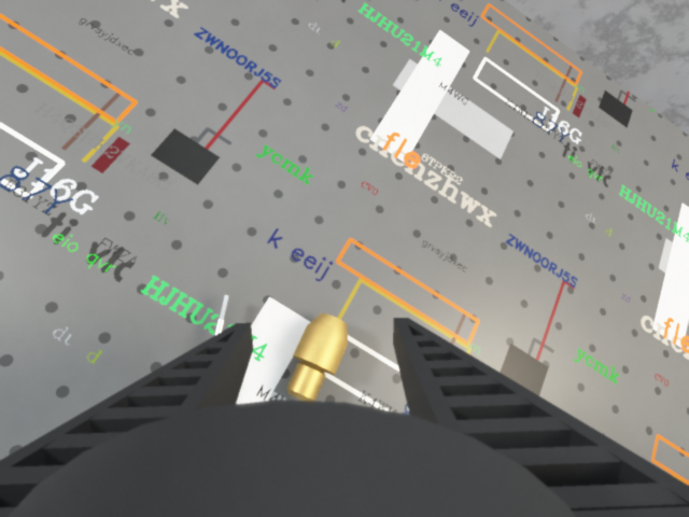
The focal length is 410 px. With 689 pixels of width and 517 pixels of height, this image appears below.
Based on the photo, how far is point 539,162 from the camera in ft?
0.782

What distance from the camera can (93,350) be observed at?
0.154m

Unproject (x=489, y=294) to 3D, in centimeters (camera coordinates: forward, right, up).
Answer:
(20.7, 7.3, -1.8)

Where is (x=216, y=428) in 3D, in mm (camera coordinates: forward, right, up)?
(29, -9, -12)

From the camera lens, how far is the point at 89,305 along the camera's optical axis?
15.8cm

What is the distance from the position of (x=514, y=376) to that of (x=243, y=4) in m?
0.233

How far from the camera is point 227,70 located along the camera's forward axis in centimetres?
20.0

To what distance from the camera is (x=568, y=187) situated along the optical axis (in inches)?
9.42

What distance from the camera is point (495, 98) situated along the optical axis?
0.242 m

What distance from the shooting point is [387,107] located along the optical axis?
219mm

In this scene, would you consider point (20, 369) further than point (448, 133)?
No

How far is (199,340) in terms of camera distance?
0.542ft

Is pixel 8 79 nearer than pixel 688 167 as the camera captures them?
Yes

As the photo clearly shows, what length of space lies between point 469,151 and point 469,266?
0.219 ft

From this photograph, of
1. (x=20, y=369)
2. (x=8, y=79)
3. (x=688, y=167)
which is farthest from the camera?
(x=688, y=167)

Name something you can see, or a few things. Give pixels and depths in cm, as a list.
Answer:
- plug (318, 355): 15.8 cm

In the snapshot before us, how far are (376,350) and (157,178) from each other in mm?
123

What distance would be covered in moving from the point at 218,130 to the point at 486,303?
155 mm
